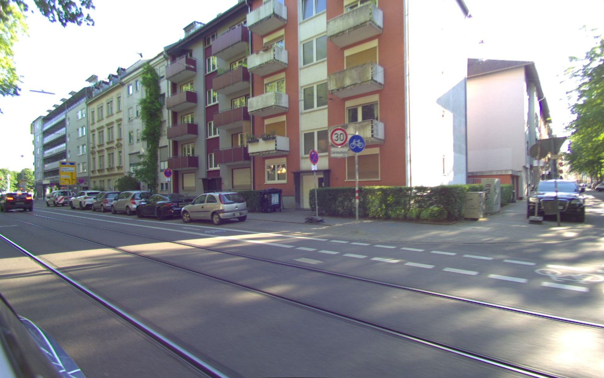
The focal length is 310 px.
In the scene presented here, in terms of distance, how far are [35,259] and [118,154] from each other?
36.8m

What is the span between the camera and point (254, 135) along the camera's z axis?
73.8 ft

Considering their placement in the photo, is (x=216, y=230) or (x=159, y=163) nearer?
(x=216, y=230)

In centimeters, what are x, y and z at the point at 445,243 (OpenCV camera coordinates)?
(395, 144, 835)

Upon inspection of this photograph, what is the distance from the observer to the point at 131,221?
1825 cm

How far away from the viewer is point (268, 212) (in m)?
17.9

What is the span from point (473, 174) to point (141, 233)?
2499cm

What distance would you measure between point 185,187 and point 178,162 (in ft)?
9.17

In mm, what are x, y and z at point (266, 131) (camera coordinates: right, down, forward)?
(-2129, -3803, 21785)

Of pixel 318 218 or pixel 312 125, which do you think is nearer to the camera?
pixel 318 218

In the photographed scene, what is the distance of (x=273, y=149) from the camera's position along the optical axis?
63.9 ft

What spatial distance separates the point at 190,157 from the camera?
27.6 m

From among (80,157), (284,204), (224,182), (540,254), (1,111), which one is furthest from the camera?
(80,157)

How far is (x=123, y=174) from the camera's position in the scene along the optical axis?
3837cm

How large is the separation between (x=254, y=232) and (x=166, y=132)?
2346 cm

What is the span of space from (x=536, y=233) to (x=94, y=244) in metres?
13.4

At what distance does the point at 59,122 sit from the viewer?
58.8 metres

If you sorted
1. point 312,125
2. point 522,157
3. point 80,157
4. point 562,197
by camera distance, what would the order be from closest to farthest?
1. point 562,197
2. point 312,125
3. point 522,157
4. point 80,157

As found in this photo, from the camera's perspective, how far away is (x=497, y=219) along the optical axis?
1380cm

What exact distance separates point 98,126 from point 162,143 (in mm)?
19797

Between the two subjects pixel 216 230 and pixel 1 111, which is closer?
pixel 216 230

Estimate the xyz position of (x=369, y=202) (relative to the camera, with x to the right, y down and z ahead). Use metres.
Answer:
(3.07, 0.60, 13.34)

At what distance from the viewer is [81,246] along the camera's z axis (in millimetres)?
9137
